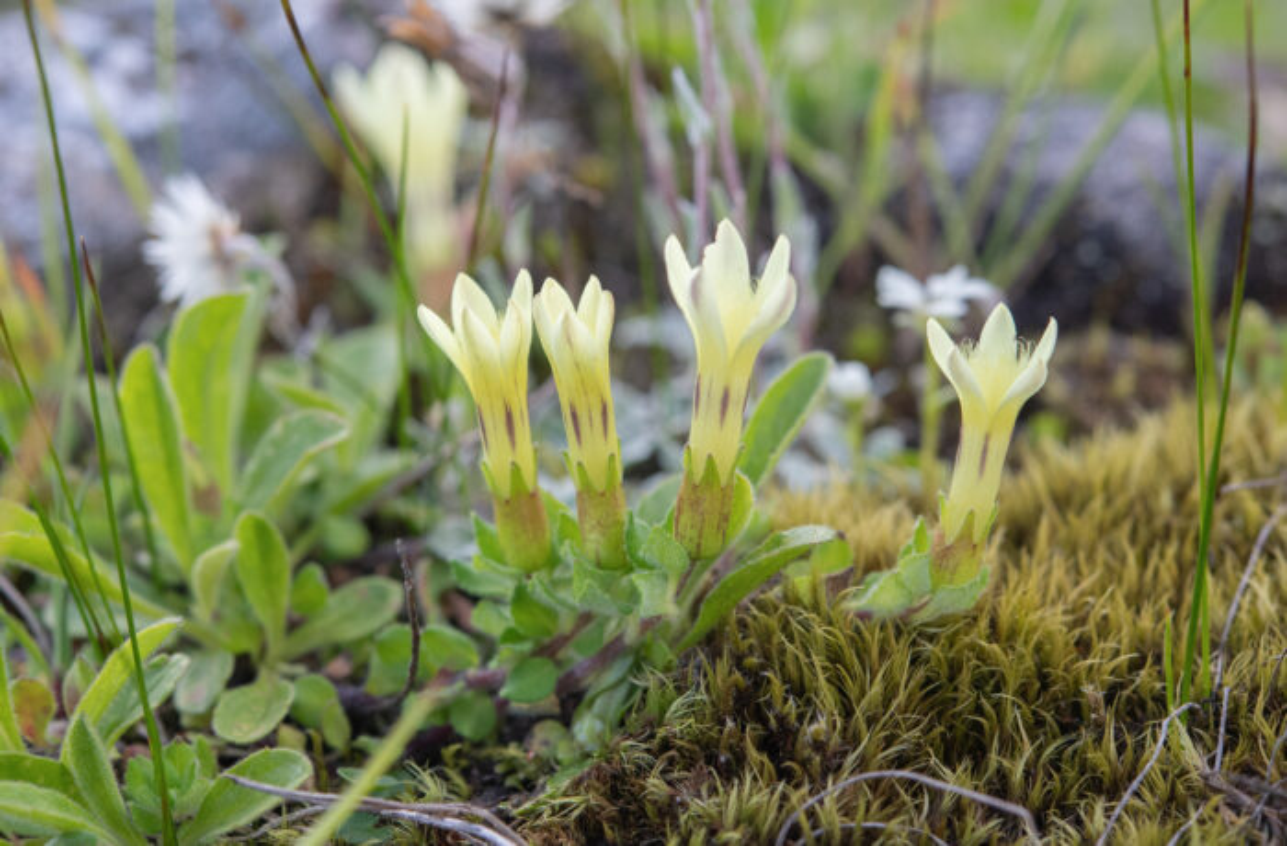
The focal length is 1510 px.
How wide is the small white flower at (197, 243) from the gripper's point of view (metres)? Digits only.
0.02
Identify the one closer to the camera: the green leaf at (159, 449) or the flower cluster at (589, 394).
flower cluster
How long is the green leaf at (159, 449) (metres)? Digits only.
0.03
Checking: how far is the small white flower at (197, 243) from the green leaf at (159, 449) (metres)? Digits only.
0.04
